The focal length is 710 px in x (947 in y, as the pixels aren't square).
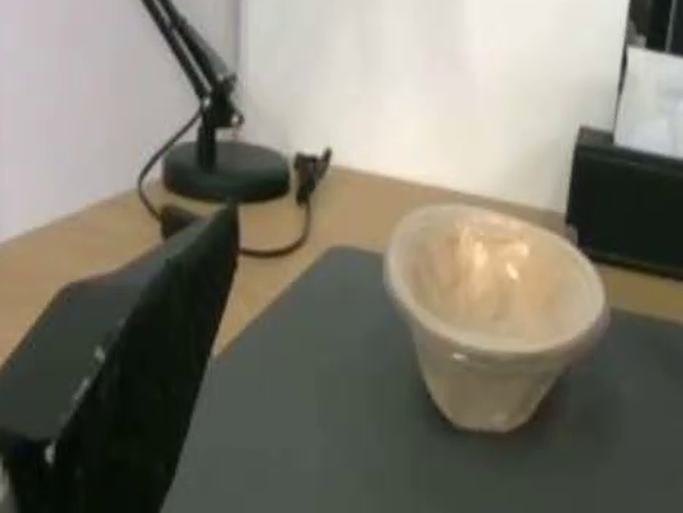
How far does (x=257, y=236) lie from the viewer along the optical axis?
0.733 metres

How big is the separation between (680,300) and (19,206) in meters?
0.972

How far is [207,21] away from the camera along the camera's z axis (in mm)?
1005

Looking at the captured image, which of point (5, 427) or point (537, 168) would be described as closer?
point (5, 427)

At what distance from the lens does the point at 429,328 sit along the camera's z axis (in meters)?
0.400

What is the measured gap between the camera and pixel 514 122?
905 millimetres

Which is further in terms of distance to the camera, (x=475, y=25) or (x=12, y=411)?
(x=475, y=25)

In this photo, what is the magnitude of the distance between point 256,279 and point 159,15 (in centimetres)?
33.3

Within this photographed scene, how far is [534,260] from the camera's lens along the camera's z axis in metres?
0.539

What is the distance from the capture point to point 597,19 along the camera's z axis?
0.845 meters

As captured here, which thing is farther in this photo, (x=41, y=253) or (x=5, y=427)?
(x=41, y=253)

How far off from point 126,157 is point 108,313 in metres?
1.035

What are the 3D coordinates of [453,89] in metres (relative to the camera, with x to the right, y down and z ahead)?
(0.149, -0.166, 0.927)

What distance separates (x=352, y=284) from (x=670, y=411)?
0.282 metres

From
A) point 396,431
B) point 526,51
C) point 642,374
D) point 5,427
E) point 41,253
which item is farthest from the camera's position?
point 526,51

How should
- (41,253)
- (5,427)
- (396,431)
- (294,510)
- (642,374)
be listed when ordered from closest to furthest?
1. (5,427)
2. (294,510)
3. (396,431)
4. (642,374)
5. (41,253)

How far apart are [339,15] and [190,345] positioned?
0.891 metres

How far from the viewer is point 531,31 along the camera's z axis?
0.877 meters

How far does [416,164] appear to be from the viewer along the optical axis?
96.4cm

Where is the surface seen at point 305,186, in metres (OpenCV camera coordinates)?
(-0.039, -0.063, 0.848)

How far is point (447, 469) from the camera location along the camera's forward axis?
1.350 feet

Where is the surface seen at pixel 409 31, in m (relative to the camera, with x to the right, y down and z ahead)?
(0.091, -0.225, 0.935)

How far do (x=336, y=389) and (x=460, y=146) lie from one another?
0.514m
